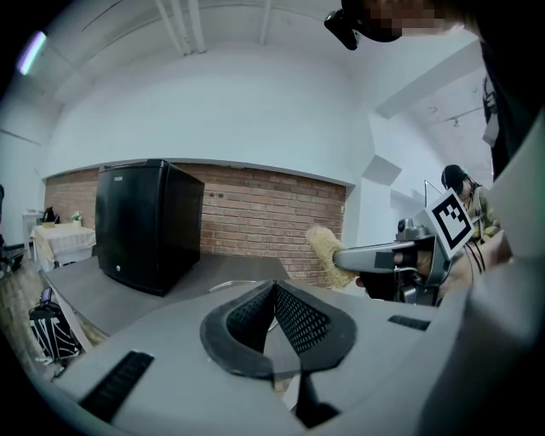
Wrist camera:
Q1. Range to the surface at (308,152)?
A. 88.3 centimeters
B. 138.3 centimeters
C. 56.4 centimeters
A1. A

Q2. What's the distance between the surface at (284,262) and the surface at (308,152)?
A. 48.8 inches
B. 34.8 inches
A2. B

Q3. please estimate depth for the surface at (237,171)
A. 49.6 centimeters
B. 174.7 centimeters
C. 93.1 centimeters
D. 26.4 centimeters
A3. C

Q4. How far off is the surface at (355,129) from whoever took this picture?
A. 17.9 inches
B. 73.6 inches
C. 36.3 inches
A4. C

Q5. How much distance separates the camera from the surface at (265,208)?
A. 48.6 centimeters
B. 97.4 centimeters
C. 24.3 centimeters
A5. B

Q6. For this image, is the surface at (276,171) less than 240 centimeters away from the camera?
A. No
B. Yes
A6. B

